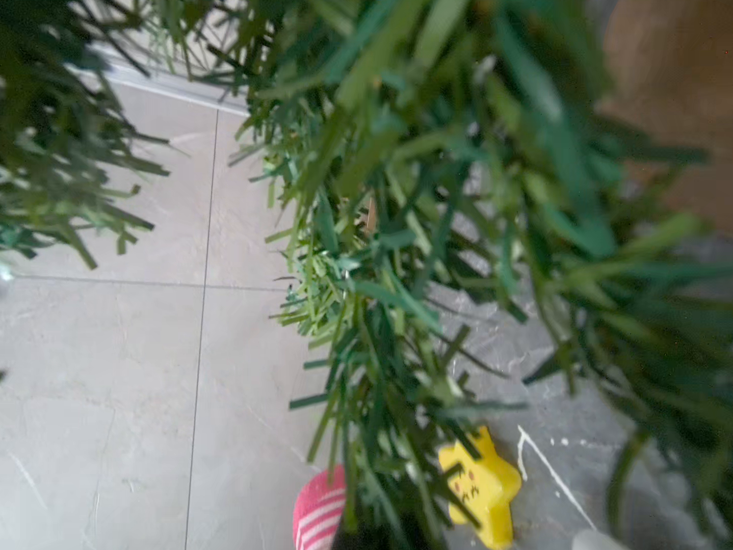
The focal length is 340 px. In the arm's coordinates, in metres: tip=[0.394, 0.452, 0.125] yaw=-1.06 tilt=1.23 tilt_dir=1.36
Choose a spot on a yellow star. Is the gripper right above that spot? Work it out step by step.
Yellow star: pixel (486, 485)
Spot straight below the gripper: (627, 435)
Gap right in the image: about -0.071 m
Gap up in the image: about -0.037 m
Image right, in the arm's axes = (cos(yaw), sin(yaw)) = (cos(-1.06), sin(-1.06)) = (0.489, -0.872)
Image up, in the arm's axes = (-sin(yaw), cos(yaw)) = (0.872, 0.489)
Move = gap right * image right + gap up * image up = -0.071 * (0.489, -0.872) + (-0.037) * (0.872, 0.489) = (-0.067, 0.044) m
New position = tip + move = (0.394, 0.452) + (-0.067, 0.044) = (0.327, 0.496) m
Distance to move = sqrt((-0.067)^2 + 0.044^2) = 0.080 m
Lined up (within 0.02 m)? 0.080 >= 0.02, so no
